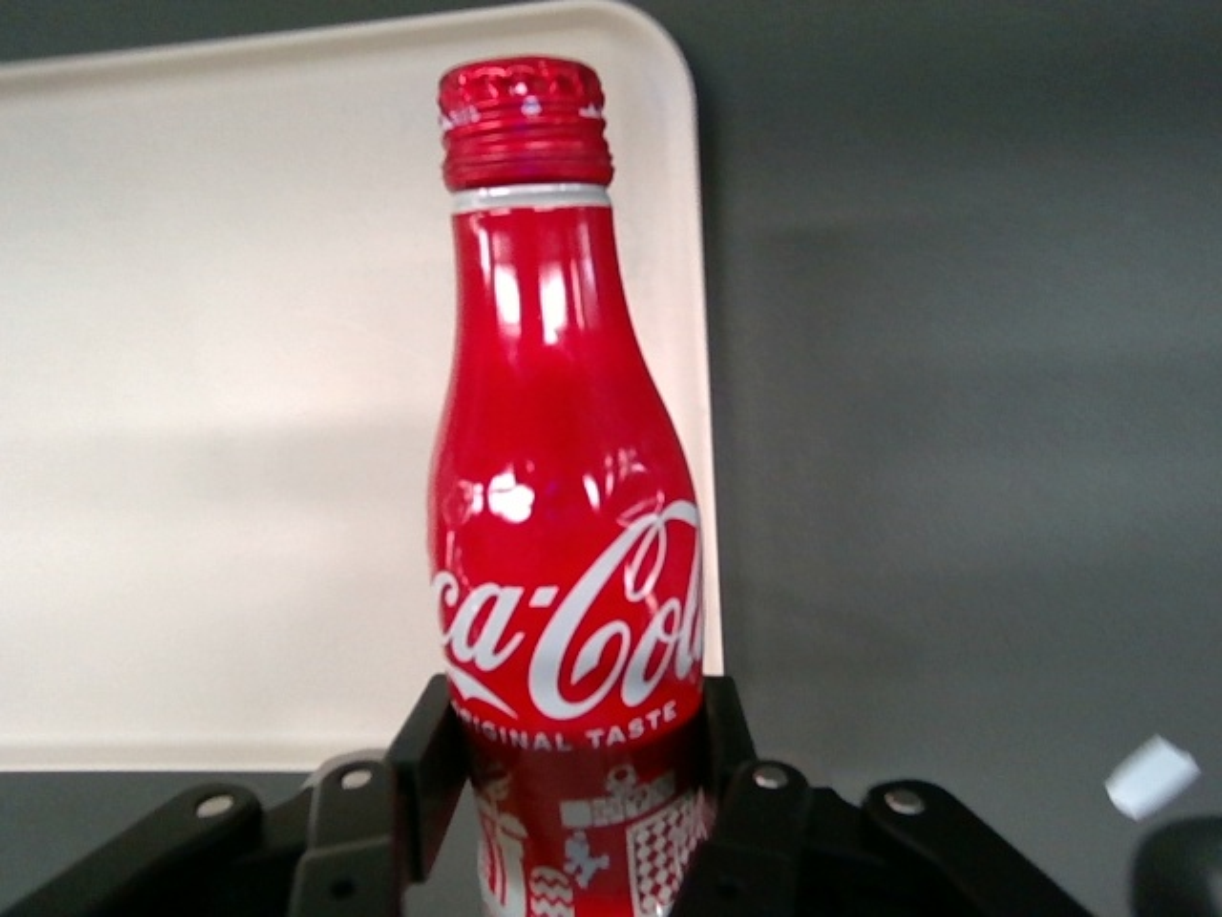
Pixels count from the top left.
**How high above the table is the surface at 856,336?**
Its height is 0.0 cm.

